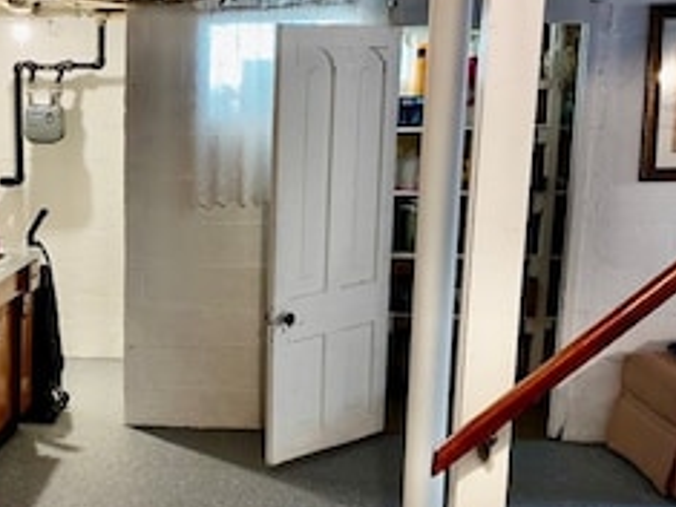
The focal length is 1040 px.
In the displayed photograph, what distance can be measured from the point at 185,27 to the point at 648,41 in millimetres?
2059

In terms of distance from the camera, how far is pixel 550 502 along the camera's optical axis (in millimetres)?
4371

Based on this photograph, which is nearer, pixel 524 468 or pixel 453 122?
pixel 453 122

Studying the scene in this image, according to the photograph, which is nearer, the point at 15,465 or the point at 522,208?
the point at 522,208

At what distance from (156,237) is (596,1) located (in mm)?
2218

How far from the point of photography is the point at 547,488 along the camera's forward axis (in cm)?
454

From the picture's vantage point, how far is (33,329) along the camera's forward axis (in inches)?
195

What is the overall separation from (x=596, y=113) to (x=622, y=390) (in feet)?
4.16

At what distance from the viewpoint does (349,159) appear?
462 cm

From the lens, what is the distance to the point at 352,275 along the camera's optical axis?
4.74 meters

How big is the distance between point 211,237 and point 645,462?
2.12 metres

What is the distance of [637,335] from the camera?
17.0ft

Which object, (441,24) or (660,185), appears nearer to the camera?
(441,24)

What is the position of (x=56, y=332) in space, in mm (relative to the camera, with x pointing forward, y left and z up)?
(5062, 1406, -392)

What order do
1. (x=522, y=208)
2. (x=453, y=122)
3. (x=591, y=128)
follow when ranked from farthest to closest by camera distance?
(x=591, y=128) > (x=453, y=122) > (x=522, y=208)

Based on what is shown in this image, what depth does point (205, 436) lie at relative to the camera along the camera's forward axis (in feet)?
16.1

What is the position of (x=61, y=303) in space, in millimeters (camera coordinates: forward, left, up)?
(6259, 1699, -304)

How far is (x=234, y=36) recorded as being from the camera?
4.83m

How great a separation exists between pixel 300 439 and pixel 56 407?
1.31 meters

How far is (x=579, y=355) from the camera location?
241cm

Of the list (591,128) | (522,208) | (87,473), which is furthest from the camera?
(591,128)

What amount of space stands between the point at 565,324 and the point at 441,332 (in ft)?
7.49

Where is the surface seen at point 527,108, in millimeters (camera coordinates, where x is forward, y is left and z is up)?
(2419, -391, 308)
